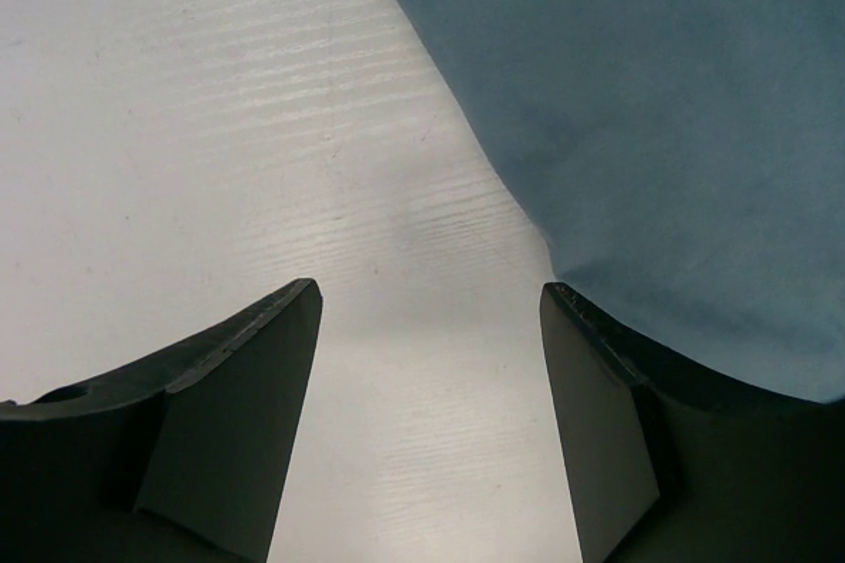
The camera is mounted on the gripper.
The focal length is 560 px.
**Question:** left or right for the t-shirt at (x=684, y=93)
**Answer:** right

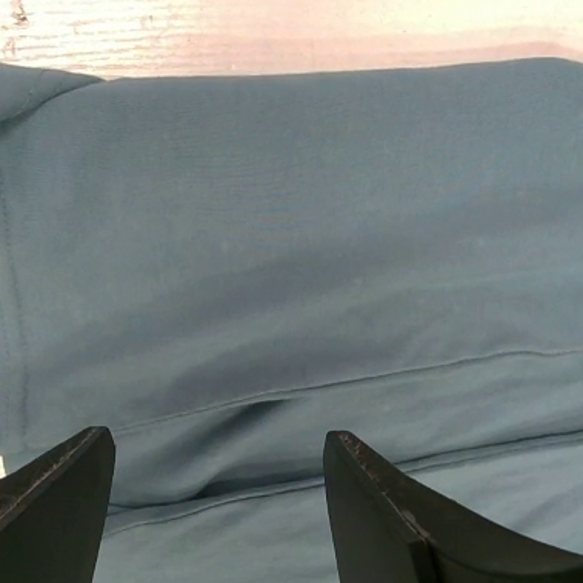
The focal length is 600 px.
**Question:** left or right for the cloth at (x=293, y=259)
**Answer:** right

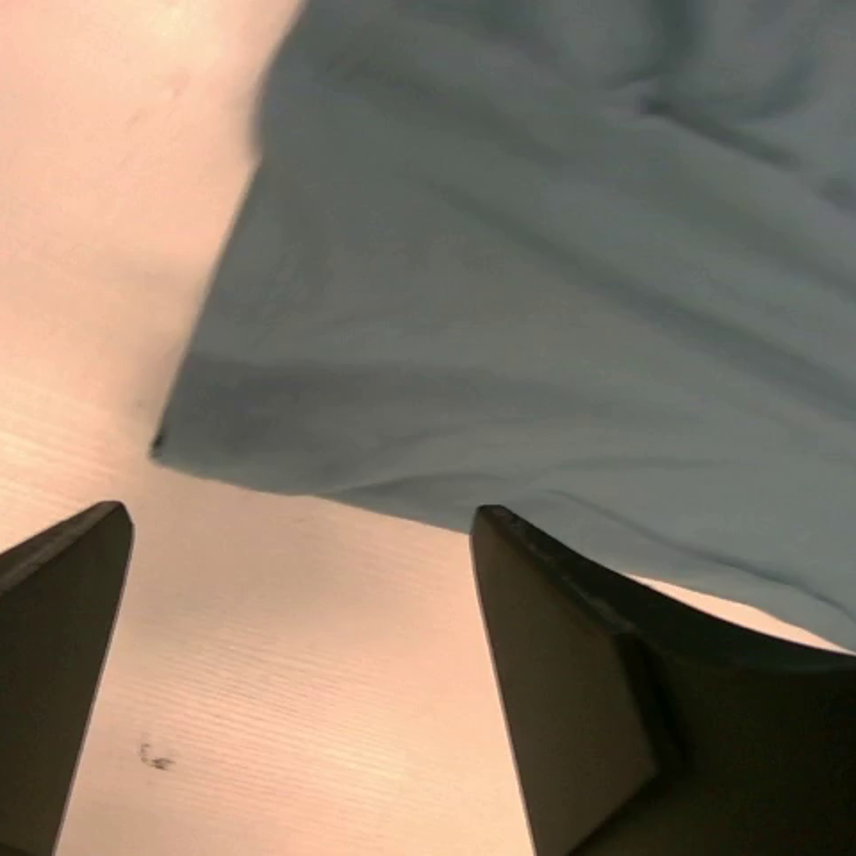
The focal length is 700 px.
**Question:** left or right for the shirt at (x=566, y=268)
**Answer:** right

